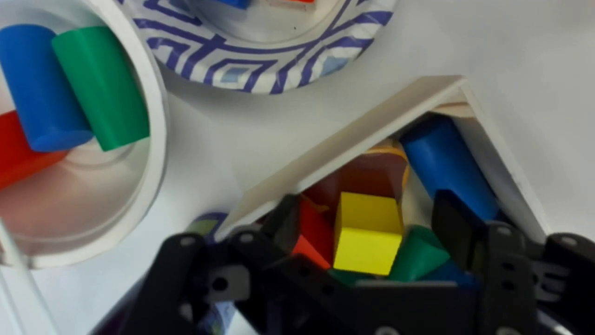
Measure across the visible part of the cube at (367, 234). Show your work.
Real size ≈ 4.2 cm
Edges: (363, 272), (373, 195)
Apparent size = √((373 - 363)² + (272 - 195)²) = 78 px
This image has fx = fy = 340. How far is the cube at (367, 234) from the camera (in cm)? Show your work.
Depth = focal length · real size / apparent size = 340 · 4.2 / 78 = 18.3 cm
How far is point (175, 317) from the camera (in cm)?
8.2
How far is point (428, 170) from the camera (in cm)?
18.4
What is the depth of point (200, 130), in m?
0.216
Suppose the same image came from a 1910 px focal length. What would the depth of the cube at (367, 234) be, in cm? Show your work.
Depth = focal length · real size / apparent size = 1910 · 4.2 / 78 = 102.8 cm
